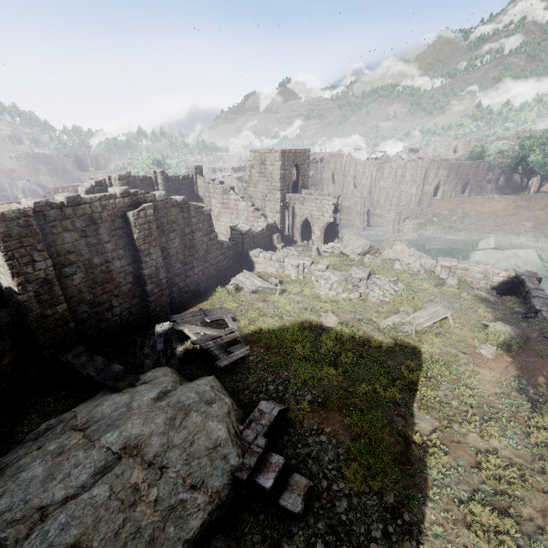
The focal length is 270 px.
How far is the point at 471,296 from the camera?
16.9 meters

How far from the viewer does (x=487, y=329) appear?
13266mm

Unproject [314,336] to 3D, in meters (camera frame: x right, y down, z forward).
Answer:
(2.08, 3.22, 14.02)

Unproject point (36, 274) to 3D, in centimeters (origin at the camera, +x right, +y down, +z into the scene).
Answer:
(-908, 2, 1047)

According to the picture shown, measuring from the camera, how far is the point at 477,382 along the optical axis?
10.5 m

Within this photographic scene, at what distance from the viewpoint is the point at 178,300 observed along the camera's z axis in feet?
58.2

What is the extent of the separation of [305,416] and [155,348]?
7.83 m

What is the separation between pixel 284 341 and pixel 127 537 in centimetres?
902

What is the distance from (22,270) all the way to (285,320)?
38.4 ft

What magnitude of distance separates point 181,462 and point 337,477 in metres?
4.34

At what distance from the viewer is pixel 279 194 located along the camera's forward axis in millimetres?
29859

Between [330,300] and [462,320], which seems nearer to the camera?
[462,320]

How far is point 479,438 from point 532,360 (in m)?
5.75

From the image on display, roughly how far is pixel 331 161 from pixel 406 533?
222 feet

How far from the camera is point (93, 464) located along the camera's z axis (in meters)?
6.94

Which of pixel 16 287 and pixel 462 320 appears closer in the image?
pixel 16 287

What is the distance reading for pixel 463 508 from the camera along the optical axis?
6.90 m

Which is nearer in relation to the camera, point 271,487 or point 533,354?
point 271,487

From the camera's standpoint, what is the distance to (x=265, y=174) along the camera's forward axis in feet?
98.8

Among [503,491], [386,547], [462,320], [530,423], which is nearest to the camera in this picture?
[386,547]

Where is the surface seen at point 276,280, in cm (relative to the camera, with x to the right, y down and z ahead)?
(15, 46, 1975)

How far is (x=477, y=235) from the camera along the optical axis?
37844 millimetres

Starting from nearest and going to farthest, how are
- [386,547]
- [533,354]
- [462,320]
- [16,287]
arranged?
[386,547]
[16,287]
[533,354]
[462,320]
